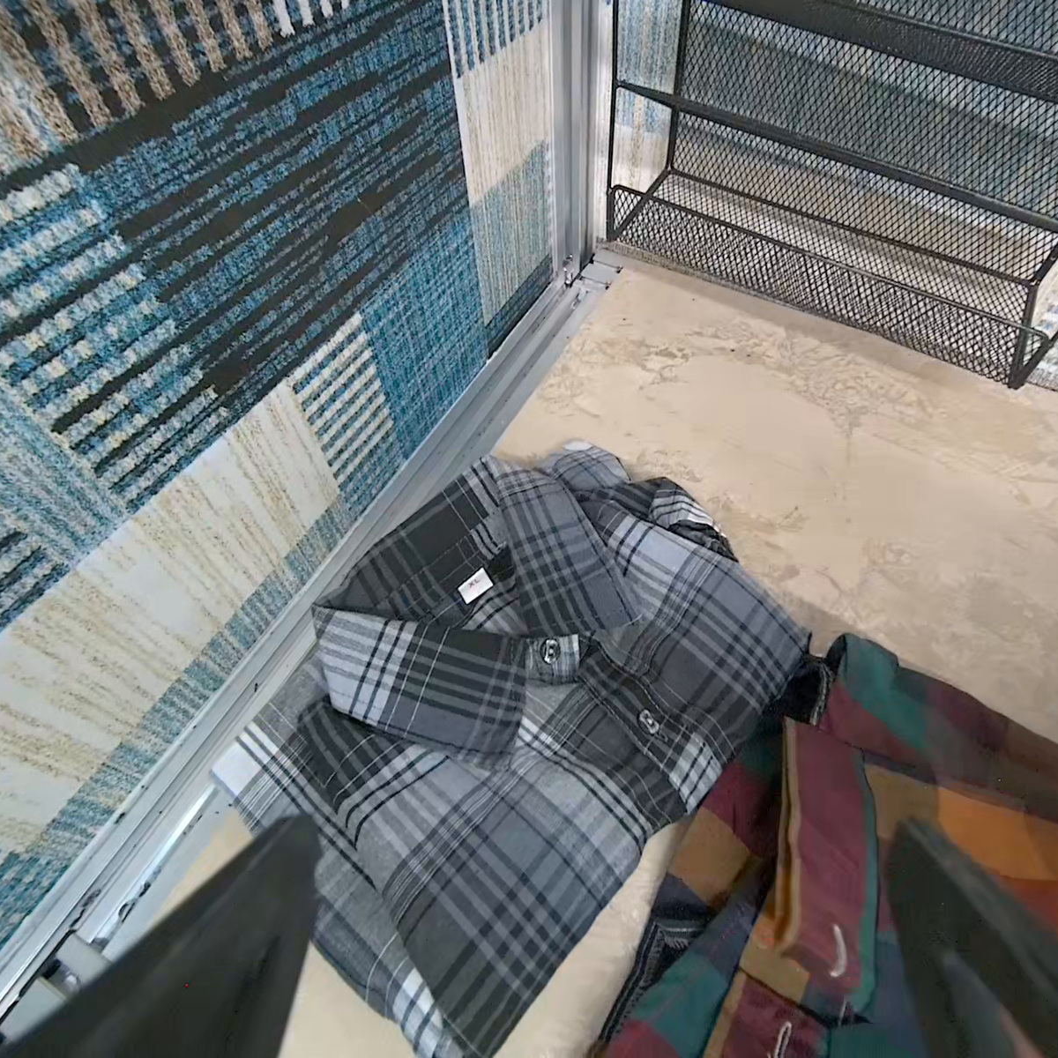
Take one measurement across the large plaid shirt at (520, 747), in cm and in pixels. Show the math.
Real span ≈ 20.7 cm
Edge pixels: (334, 595), (641, 846)
Span in the image = √((641 − 334)² + (846 − 595)²) = 397 px
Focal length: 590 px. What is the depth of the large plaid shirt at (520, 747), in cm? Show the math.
Depth = focal length × real span ÷ span in the image = 590 × 20.7 ÷ 397 = 30.8 cm
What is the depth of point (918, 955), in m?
0.095
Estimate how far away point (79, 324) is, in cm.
25.4
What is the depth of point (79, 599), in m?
0.297
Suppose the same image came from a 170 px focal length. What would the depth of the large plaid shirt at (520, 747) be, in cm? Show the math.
Depth = focal length × real span ÷ span in the image = 170 × 20.7 ÷ 397 = 8.9 cm
